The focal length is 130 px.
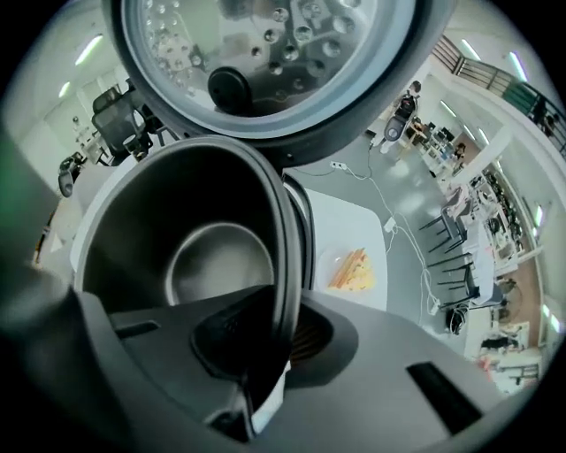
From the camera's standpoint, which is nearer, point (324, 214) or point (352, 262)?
point (352, 262)

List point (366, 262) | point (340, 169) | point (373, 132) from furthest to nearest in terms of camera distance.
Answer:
point (373, 132)
point (340, 169)
point (366, 262)

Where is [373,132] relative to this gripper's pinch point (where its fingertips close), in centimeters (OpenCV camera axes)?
(207.4, -209.2, 218.9)

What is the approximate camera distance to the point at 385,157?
2.03m

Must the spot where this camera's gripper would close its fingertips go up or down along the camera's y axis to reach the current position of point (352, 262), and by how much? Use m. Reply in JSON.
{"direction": "down", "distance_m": 0.035}

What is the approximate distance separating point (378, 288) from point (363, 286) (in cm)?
13.0

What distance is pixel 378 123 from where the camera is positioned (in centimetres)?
207.8

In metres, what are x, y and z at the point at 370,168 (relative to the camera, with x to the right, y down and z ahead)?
(1.356, -0.836, 1.741)

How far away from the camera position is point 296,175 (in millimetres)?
1455

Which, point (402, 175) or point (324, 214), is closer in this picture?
point (324, 214)

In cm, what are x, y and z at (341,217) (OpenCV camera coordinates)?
(18.1, -1.8, 37.9)

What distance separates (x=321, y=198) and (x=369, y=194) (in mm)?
1485

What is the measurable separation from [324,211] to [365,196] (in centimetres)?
142.4

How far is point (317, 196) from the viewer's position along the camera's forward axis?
405 millimetres

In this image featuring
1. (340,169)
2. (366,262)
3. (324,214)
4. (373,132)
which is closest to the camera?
(366,262)

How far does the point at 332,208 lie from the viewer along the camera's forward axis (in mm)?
391

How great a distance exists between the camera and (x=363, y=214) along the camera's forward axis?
0.39 metres

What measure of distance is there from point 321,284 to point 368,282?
0.10m

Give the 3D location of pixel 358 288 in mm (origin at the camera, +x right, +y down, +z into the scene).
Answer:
(155, 133, 231)

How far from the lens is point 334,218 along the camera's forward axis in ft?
1.24

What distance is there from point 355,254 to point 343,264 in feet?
0.14

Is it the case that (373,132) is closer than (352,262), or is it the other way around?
(352,262)

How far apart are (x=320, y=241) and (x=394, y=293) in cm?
136.0

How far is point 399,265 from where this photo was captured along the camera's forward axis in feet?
3.65

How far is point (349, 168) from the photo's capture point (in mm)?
1649

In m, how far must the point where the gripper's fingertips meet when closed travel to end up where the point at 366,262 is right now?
0.24
